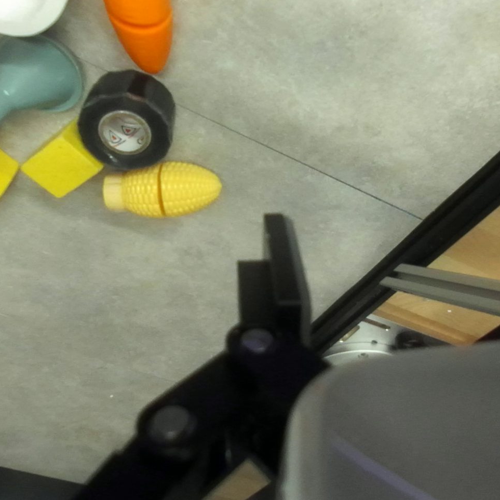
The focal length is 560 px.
Operator: Hey, how wide's the toy corn?
Robot: 1.5 inches
Operator: What distance is the toy corn from the camera at?
Robot: 14.5 inches
Operator: Tell me how long the toy corn is, end to end.
Robot: 3.2 inches
